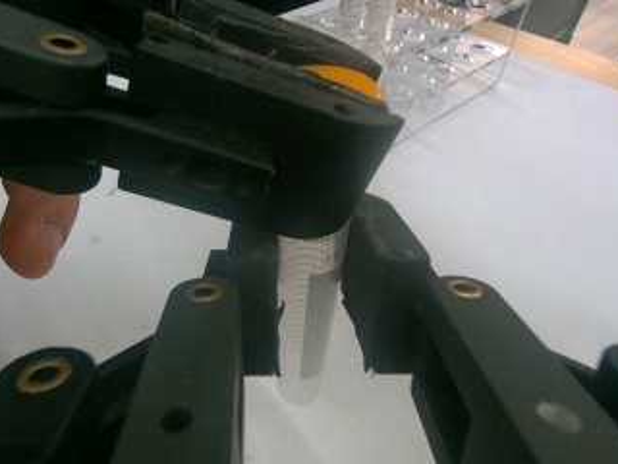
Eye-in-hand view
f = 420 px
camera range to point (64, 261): 22.2 centimetres
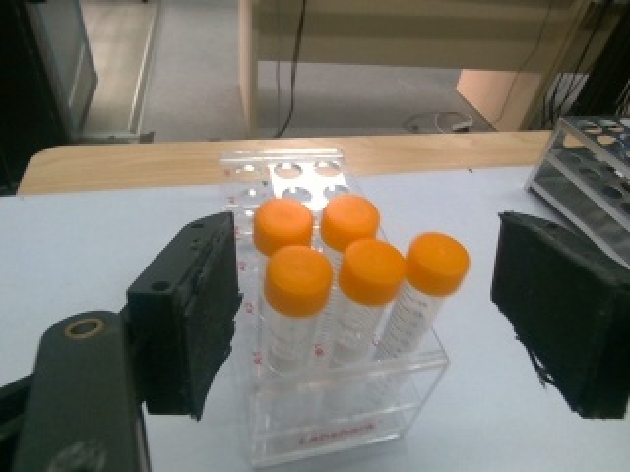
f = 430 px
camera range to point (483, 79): 197.1 centimetres
